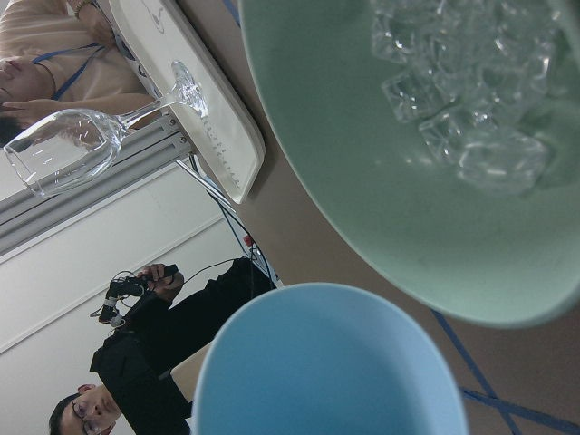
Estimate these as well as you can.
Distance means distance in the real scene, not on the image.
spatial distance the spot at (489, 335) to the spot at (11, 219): 61 cm.
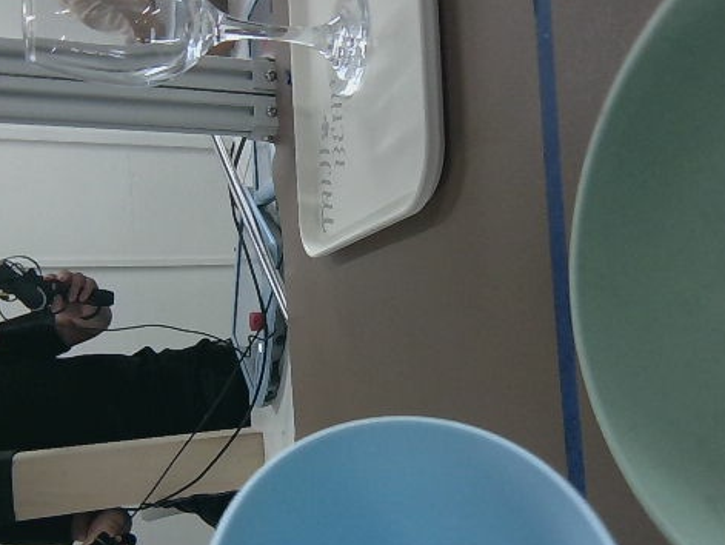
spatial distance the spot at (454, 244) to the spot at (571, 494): 19 cm.
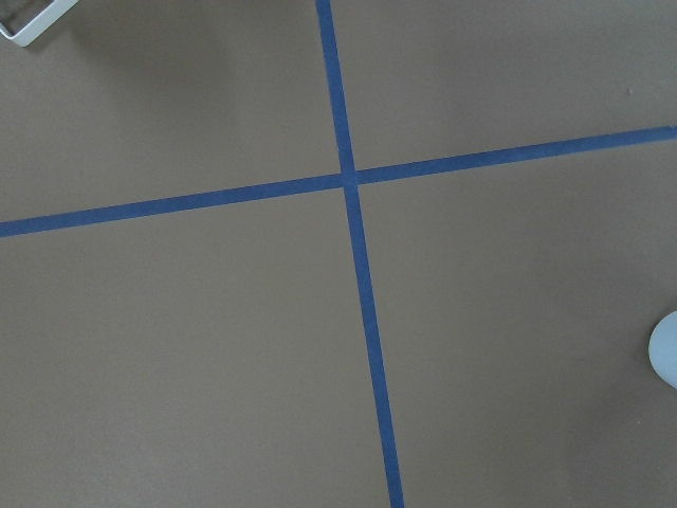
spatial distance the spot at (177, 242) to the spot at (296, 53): 16 cm.
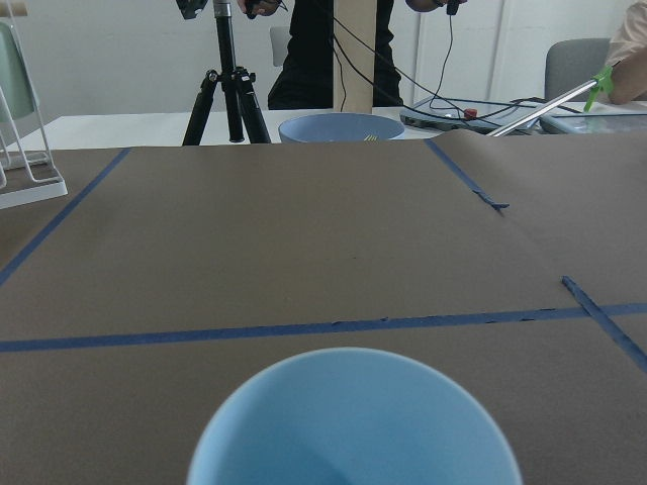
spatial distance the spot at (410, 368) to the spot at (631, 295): 23 cm.
